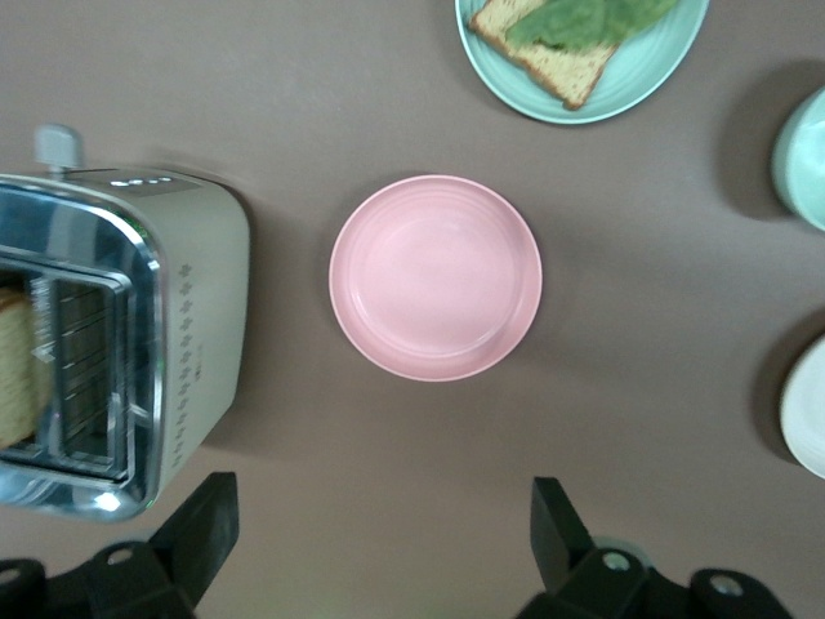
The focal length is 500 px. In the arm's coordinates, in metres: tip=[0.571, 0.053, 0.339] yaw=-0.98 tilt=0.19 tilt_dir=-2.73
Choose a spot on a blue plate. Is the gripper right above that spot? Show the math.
Blue plate: pixel (646, 58)
Spot straight below the gripper: (417, 285)
Error right in the picture ≈ 0.196 m
Error up in the picture ≈ 0.196 m
Picture right, in the arm's axes = (cos(yaw), sin(yaw)) = (cos(-0.98), sin(-0.98)) = (0.557, -0.830)
Picture up, in the arm's axes = (-sin(yaw), cos(yaw)) = (0.830, 0.557)
Move = error right × picture right + error up × picture up = 0.196 × (0.557, -0.830) + 0.196 × (0.830, 0.557) = (0.272, -0.054) m
Goal = tip + move = (0.571, 0.053) + (0.272, -0.054) = (0.843, -0.001) m
Distance to move = √(0.272² + (-0.054)²) = 0.277 m
Lined up (within 0.02 m)? 0.277 ≥ 0.02, so no
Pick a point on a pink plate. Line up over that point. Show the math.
Pink plate: pixel (436, 265)
Spot straight below the gripper: (417, 285)
Error right in the picture ≈ 0.019 m
Error up in the picture ≈ 0.021 m
Picture right, in the arm's axes = (cos(yaw), sin(yaw)) = (cos(-0.98), sin(-0.98)) = (0.557, -0.830)
Picture up, in the arm's axes = (-sin(yaw), cos(yaw)) = (0.830, 0.557)
Move = error right × picture right + error up × picture up = 0.019 × (0.557, -0.830) + 0.021 × (0.830, 0.557) = (0.028, -0.004) m
Goal = tip + move = (0.571, 0.053) + (0.028, -0.004) = (0.599, 0.049) m
Distance to move = √(0.028² + (-0.004)²) = 0.028 m
Lined up to begin with (within 0.02 m)? 0.028 ≥ 0.02, so no
